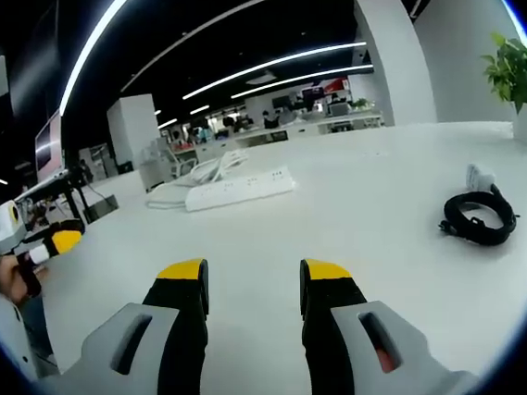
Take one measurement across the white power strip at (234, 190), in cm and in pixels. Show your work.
Physical span ≈ 20.0 cm
Endpoints: (185, 201), (291, 178)
Span in the image = √((291 - 185)² + (201 - 178)²) = 108 px
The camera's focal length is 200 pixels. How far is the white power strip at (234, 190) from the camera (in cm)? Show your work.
Depth = focal length × physical span / span in the image = 200 × 20.0 / 108 = 37.0 cm
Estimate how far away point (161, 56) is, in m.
3.004
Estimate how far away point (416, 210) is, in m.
0.172
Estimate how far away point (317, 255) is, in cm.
16.9
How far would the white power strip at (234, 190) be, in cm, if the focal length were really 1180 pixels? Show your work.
Depth = focal length × physical span / span in the image = 1180 × 20.0 / 108 = 218.5 cm
